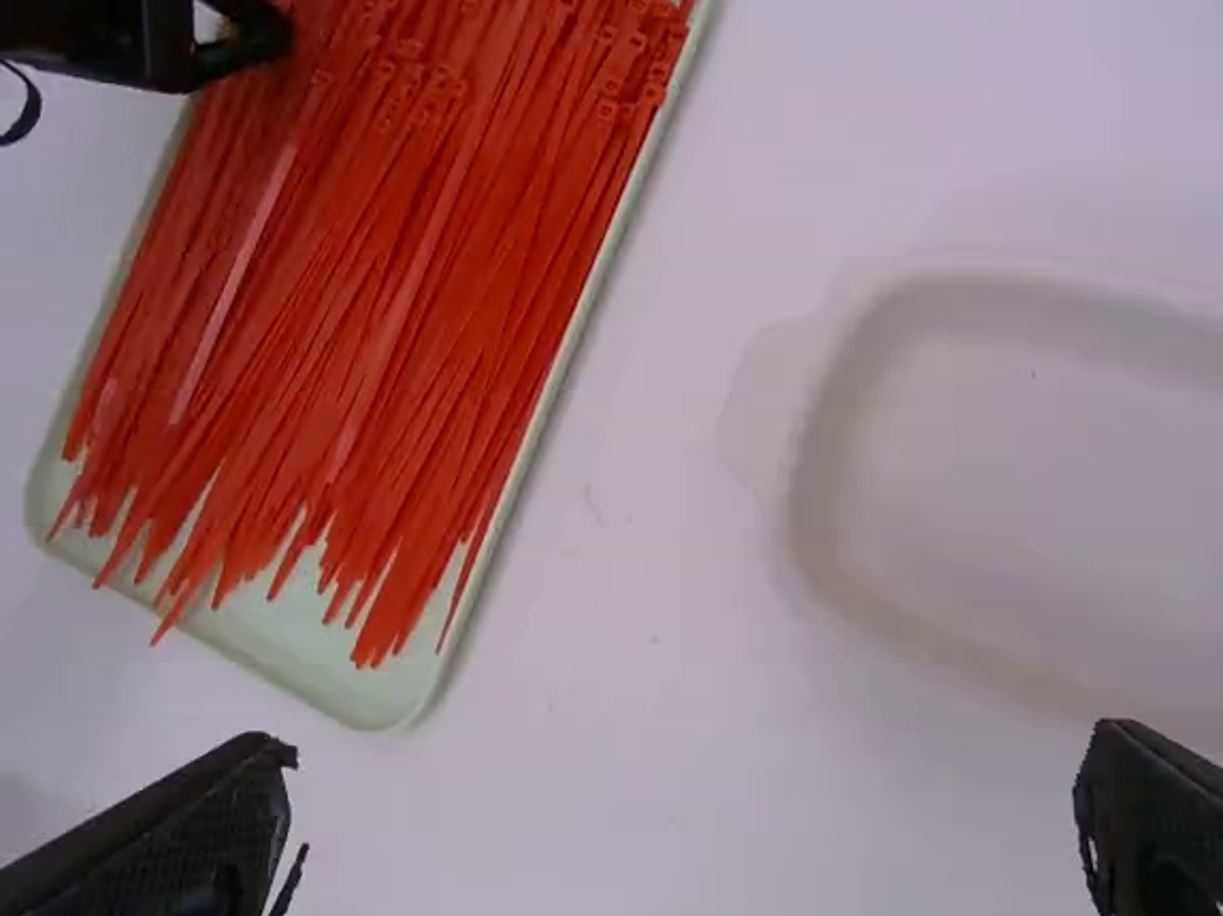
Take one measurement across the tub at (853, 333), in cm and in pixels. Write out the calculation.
Actual size ≈ 13.9 cm
Edges: (1042, 702), (1151, 301)
Size in the image = √((1151 - 1042)² + (702 - 301)²) = 416 px
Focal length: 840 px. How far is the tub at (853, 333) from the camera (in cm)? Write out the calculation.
Depth = focal length × actual size / size in the image = 840 × 13.9 / 416 = 28.1 cm
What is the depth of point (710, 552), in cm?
32.9
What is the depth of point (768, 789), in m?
0.310
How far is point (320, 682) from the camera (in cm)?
36.9
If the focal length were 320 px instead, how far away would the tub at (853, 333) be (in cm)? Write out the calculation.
Depth = focal length × actual size / size in the image = 320 × 13.9 / 416 = 10.7 cm
